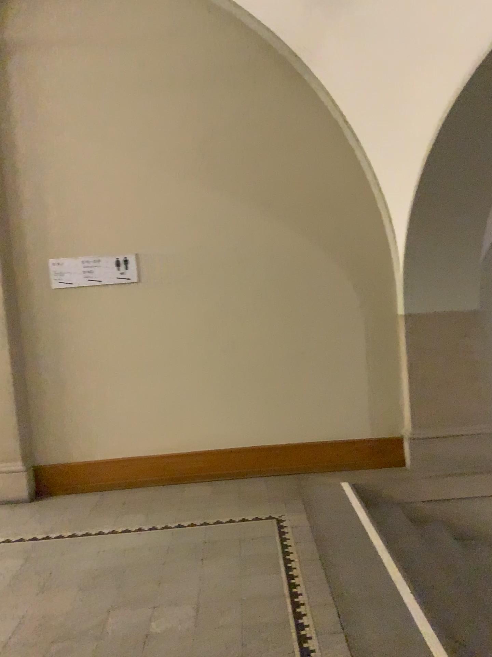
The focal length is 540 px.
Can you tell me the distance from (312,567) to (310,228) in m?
2.32

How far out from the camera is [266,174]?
399 centimetres

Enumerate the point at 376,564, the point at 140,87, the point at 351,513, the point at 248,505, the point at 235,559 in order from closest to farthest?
the point at 376,564
the point at 235,559
the point at 351,513
the point at 248,505
the point at 140,87

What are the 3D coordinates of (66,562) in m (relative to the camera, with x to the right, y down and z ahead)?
(-0.97, 1.30, 2.95)

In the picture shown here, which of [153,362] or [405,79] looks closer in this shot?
[405,79]

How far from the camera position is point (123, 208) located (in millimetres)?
3990

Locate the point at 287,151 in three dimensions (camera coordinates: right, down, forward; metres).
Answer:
(0.31, -1.24, 3.98)

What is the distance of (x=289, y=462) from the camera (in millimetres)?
4082

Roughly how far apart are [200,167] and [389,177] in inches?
53.4

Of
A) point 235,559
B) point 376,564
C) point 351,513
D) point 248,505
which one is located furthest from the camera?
point 248,505

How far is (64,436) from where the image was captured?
4.10 metres

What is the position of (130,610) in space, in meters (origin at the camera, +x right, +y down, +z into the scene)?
(-0.52, 1.31, 2.46)

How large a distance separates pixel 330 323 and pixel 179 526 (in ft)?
5.84

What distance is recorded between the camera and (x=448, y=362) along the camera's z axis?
396cm

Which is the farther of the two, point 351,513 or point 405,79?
point 351,513

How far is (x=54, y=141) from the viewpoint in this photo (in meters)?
3.95

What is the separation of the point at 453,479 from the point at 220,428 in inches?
67.8

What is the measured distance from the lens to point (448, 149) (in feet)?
10.4

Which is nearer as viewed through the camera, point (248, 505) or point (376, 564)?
point (376, 564)

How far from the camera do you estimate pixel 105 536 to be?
324 cm

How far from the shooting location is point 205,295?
13.3 feet

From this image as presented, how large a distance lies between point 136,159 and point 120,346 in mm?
1379

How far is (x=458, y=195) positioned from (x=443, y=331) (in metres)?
1.00
